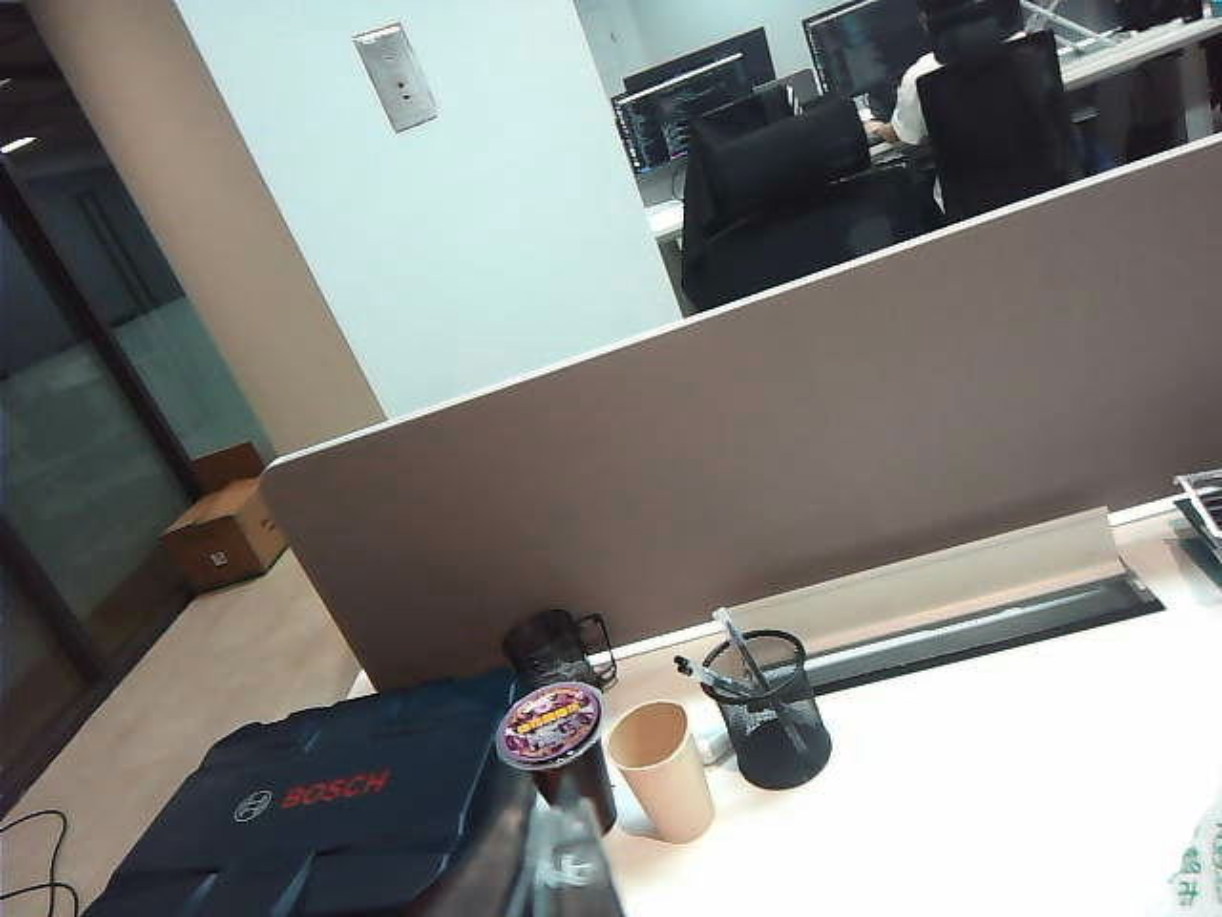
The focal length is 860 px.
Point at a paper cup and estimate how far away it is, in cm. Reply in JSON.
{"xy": [663, 770], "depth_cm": 66.8}
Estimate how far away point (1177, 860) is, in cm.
55.0
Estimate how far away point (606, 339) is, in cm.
241.5
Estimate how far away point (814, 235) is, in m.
1.837
